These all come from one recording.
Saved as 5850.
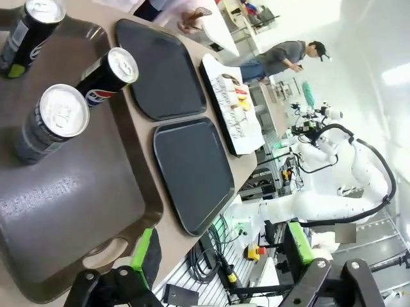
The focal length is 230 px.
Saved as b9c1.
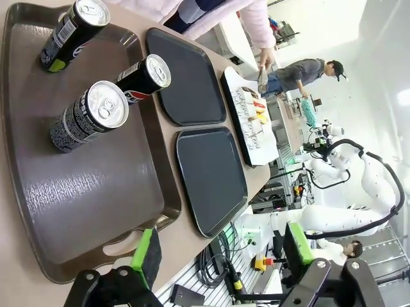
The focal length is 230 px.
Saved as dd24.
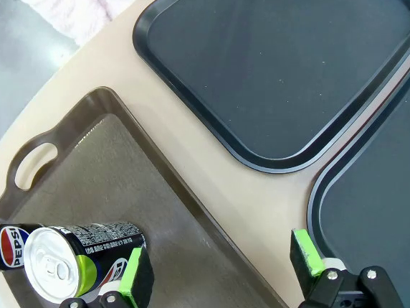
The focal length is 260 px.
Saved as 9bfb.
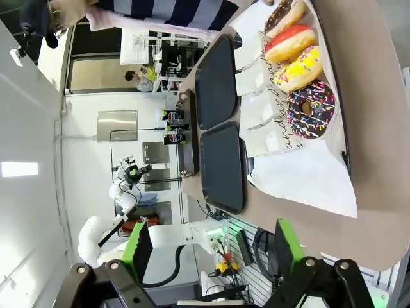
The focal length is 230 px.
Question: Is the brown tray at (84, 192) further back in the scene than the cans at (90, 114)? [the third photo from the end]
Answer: Yes.

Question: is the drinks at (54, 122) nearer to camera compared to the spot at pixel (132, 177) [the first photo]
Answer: Yes.

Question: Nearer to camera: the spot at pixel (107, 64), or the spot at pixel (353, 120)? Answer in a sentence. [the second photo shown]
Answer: I'd say the spot at pixel (107, 64).

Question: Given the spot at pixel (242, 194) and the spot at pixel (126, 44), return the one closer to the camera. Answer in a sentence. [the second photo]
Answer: The nearer one is the spot at pixel (126, 44).

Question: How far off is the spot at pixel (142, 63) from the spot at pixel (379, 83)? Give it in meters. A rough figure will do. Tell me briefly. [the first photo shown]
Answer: Close to 4.23m.

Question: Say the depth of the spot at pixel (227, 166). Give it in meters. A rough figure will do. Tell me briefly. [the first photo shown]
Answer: Close to 0.77m.

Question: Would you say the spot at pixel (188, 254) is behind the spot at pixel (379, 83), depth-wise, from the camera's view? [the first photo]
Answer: No.

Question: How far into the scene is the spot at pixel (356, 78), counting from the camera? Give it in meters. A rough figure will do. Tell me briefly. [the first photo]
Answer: Depth: 3.32m.

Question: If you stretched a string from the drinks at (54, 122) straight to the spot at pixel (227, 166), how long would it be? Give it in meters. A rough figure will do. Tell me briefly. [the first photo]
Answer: roughly 0.64m

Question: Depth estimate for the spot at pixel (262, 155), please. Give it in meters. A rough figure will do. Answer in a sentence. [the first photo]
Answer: It's roughly 2.87m from the lens.

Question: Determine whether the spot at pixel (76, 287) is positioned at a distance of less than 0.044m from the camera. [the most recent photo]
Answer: No.

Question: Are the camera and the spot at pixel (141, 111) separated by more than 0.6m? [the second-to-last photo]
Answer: No.

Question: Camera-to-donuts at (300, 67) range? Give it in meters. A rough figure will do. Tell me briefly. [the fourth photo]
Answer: Roughly 0.29m from the viewpoint.

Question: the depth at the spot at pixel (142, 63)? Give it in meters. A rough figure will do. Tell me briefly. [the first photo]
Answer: 0.50m.

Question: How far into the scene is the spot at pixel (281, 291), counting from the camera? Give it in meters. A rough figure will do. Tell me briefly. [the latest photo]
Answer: Depth: 0.08m.

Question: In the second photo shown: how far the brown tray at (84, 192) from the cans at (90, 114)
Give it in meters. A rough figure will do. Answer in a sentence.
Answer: It's about 0.14m.

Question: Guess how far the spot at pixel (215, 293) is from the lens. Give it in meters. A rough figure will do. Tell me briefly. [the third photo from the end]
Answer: Around 0.76m.

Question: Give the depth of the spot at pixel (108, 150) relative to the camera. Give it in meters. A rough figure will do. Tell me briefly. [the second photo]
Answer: 0.35m, roughly.

